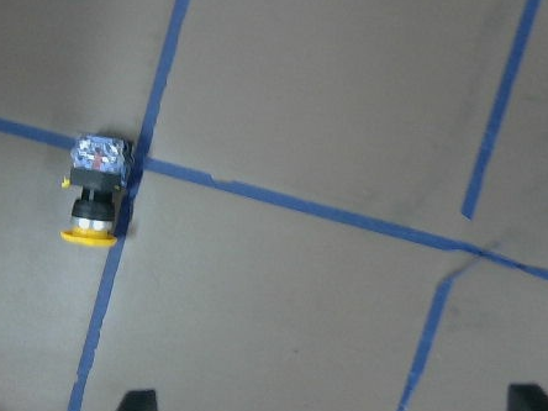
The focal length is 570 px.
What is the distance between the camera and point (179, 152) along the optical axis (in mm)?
423

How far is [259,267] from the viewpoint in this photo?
430 millimetres

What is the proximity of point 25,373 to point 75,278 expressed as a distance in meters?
0.085

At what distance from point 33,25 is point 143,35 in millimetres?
80

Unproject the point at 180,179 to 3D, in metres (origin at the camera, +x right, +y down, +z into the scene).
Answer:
(-0.069, -0.019, 0.425)

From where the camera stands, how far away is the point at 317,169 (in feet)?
1.380

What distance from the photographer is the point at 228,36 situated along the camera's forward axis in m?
0.413

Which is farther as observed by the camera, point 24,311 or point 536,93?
point 24,311

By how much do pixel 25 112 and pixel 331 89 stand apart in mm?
225

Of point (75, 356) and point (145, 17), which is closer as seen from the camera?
point (145, 17)

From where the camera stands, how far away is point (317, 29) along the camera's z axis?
16.14 inches

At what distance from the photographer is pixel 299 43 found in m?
0.412

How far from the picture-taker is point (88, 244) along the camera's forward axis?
0.433 m

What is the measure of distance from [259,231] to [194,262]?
0.179ft

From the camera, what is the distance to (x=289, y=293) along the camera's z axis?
0.431 meters

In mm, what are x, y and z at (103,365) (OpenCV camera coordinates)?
(-130, 122, 442)

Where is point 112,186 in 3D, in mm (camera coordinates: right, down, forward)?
(-112, -13, 400)

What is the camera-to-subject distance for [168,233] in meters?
0.430

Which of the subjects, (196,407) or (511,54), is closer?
(511,54)

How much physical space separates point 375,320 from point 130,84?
0.828 ft

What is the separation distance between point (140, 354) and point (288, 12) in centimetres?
27.8
